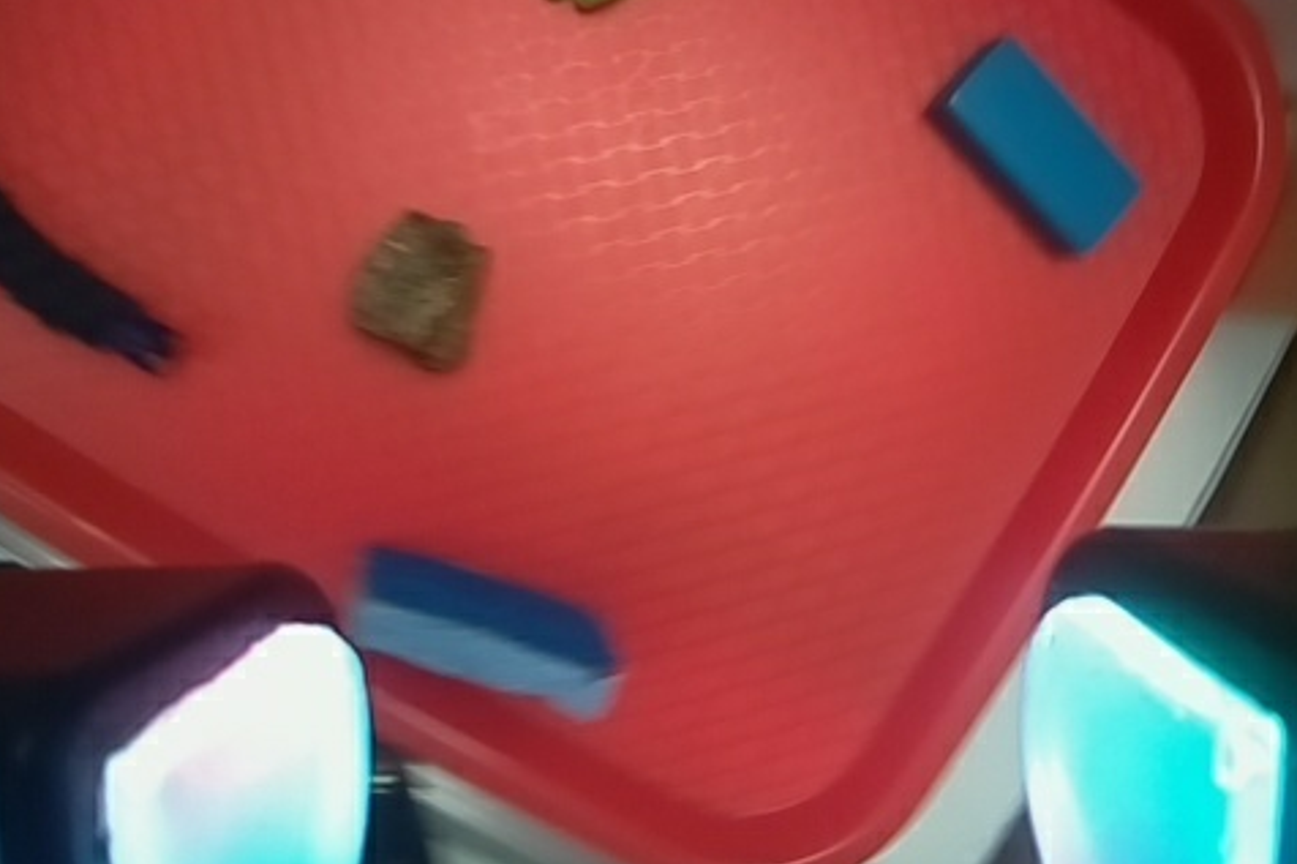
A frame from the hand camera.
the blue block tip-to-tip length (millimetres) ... 67
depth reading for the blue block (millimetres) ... 266
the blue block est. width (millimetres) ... 34
